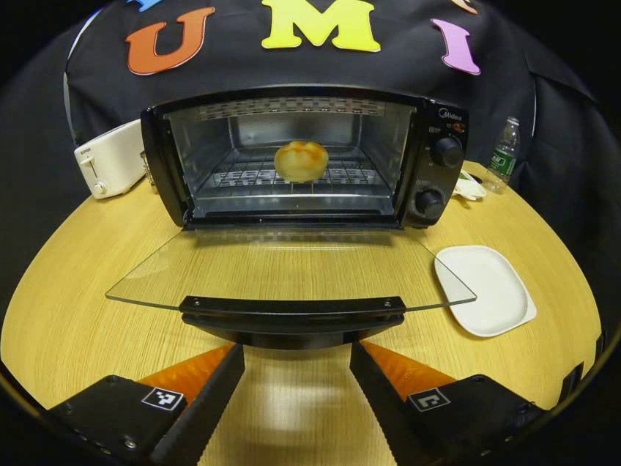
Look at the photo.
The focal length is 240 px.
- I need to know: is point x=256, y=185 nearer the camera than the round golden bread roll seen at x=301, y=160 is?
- no
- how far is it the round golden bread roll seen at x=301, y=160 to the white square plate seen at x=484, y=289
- 263 mm
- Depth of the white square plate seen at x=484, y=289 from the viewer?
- 198 mm
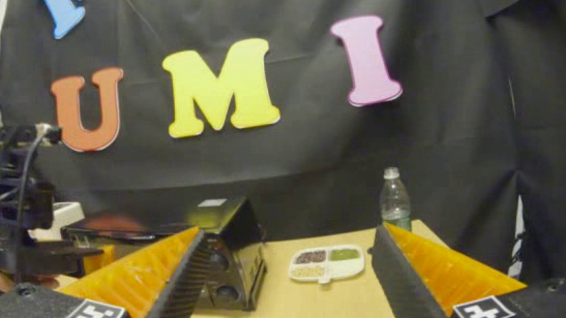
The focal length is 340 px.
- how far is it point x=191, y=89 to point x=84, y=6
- 608 mm
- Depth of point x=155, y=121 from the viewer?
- 1019 mm
